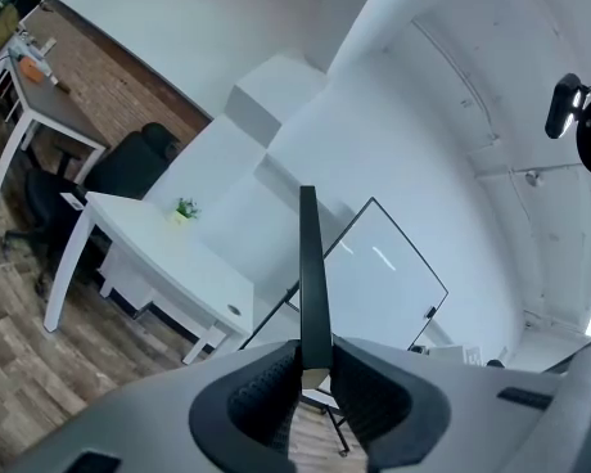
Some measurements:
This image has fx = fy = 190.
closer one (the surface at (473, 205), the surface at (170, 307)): The surface at (170, 307)
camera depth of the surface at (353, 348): 83 millimeters
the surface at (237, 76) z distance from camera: 1185 millimeters
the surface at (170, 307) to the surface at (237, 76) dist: 1776 millimeters
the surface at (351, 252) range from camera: 1200 millimeters
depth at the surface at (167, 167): 1103 millimeters
